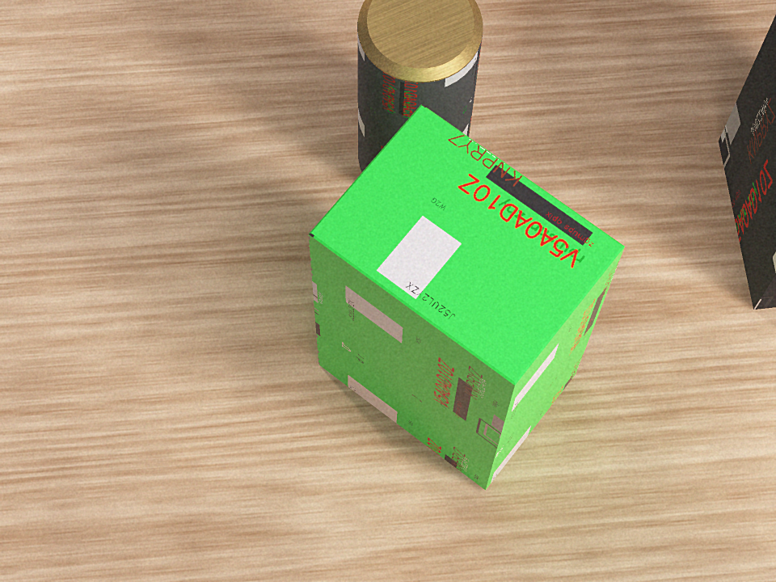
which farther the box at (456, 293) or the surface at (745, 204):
The surface at (745, 204).
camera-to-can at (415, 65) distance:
69 cm.
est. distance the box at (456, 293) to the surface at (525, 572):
18 cm.
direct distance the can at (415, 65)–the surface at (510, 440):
17 cm.
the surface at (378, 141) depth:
76 cm.
